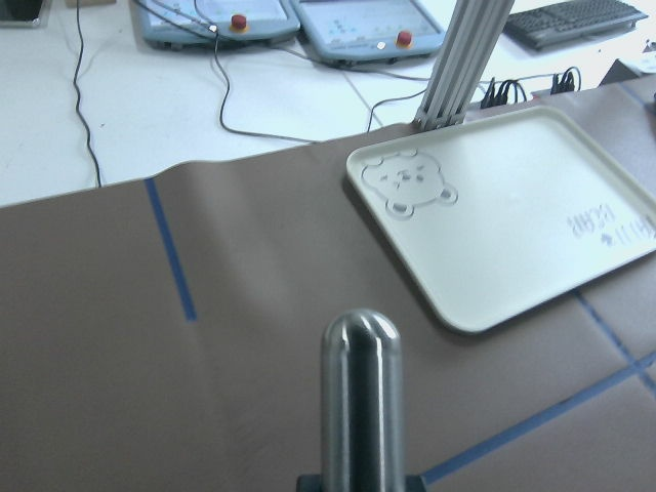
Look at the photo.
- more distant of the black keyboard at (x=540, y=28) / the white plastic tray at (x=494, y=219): The black keyboard
